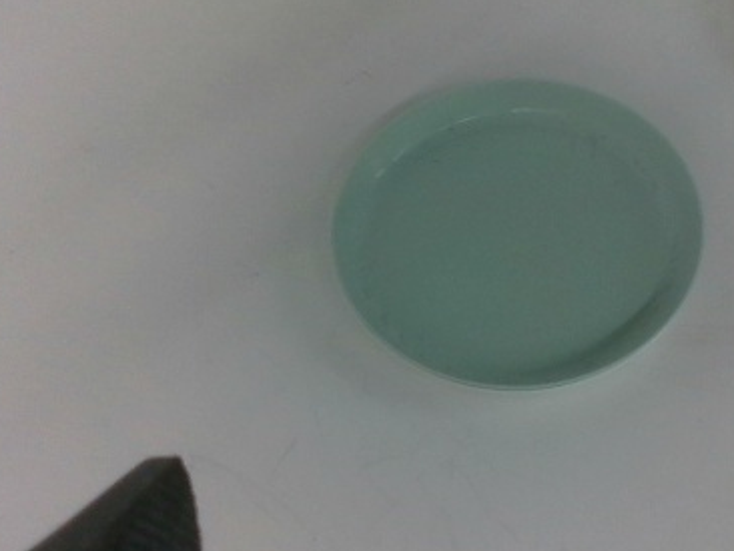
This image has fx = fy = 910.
From the tips of the fingers, how far forward along the approach axis is the green bowl at pixel (520, 207)?
A: 107 cm
B: 37 cm
C: 63 cm
D: 182 cm
=> B
What lateral offset separates the green bowl at pixel (520, 207) from the gripper's fingertips?
A: right by 3 cm
B: left by 3 cm
=> A
